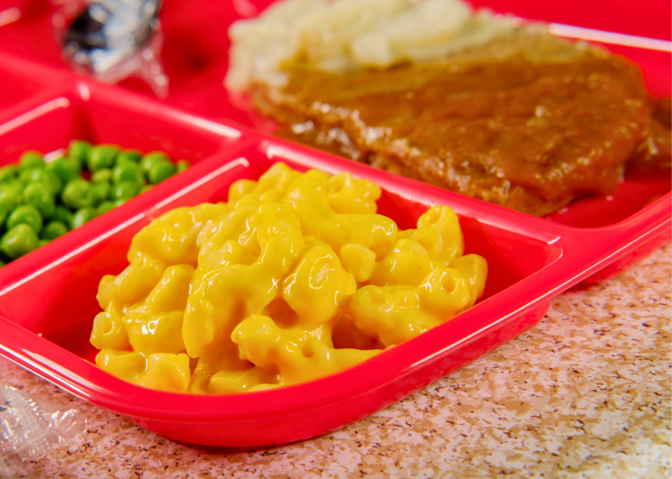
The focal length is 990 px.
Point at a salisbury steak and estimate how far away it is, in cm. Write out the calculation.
Pixel: (477, 124)
Opposite edges: (257, 106), (646, 132)
Size in the image = √((646 − 257)² + (132 − 106)²) = 390 px
Real size ≈ 10.8 cm
Depth = focal length × real size ÷ size in the image = 990 × 10.8 ÷ 390 = 27.4 cm
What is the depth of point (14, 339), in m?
0.21
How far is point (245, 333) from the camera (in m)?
0.20
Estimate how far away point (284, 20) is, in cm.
34.4
